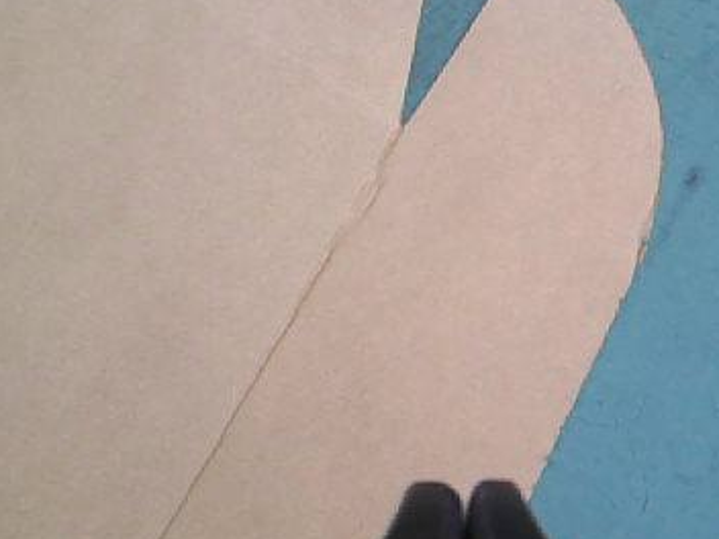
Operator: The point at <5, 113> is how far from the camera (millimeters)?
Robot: Approximately 340mm.
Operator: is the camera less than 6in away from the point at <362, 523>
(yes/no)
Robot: No.
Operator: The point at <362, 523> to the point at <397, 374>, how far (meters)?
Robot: Approximately 0.050m.
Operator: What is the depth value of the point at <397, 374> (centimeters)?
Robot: Approximately 33.7cm.
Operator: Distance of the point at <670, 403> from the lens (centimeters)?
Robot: Approximately 34.5cm.
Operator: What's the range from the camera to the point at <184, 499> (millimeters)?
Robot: Approximately 318mm.
